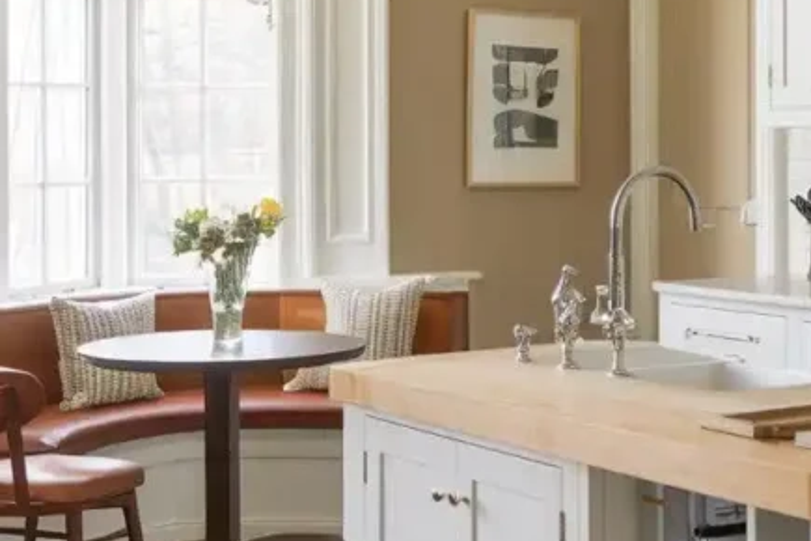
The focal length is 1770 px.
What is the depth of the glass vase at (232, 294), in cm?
555.9
